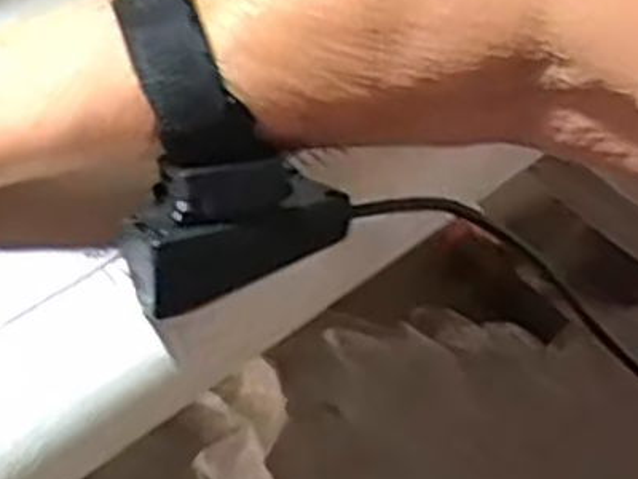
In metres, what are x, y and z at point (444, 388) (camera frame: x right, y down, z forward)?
(0.106, 0.127, 0.902)

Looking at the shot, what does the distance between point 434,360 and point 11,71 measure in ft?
2.121

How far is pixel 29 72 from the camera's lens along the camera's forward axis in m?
0.304

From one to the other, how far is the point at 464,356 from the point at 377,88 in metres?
0.633

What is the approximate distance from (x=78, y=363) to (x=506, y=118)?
151mm

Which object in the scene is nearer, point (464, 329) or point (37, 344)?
point (37, 344)

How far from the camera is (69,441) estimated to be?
1.031 ft

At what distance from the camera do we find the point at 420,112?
31.0 centimetres

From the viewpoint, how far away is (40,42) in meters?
0.308

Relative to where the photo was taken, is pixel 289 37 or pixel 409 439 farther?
pixel 409 439

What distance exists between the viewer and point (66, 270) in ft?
1.093

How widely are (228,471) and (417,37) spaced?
28.1 centimetres

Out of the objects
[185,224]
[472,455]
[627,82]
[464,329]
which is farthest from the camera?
[464,329]

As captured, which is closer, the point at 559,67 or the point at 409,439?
the point at 559,67

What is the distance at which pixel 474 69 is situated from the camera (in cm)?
29.4

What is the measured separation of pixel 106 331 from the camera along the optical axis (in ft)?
1.076

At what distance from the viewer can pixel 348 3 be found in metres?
0.288

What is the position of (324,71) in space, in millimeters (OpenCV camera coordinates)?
(2, -48, 293)

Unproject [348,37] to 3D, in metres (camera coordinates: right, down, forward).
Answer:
(0.008, -0.057, 0.290)

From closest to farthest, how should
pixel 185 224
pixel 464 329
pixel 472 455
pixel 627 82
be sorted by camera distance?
pixel 627 82 → pixel 185 224 → pixel 472 455 → pixel 464 329

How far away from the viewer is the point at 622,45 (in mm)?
269

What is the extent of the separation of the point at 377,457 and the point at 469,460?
0.077m

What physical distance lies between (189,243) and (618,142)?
128mm
